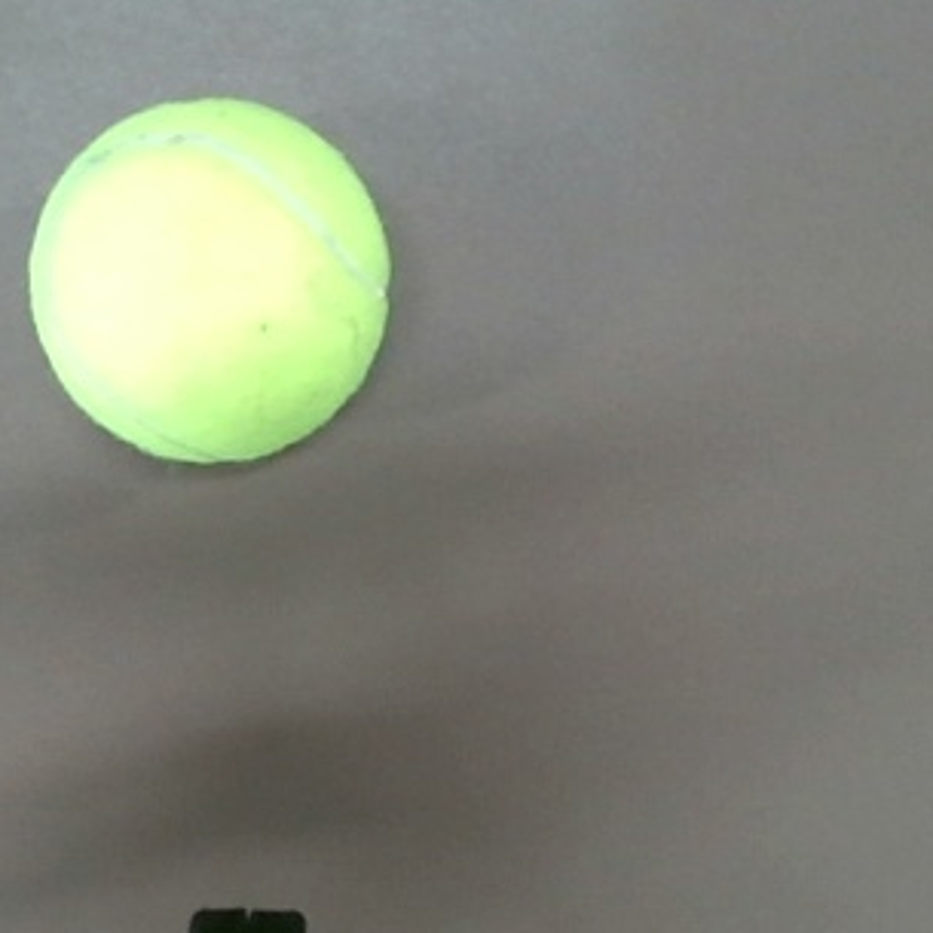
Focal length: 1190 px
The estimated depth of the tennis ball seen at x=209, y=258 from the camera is 19.5 cm.
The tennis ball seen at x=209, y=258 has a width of 6.2 cm.
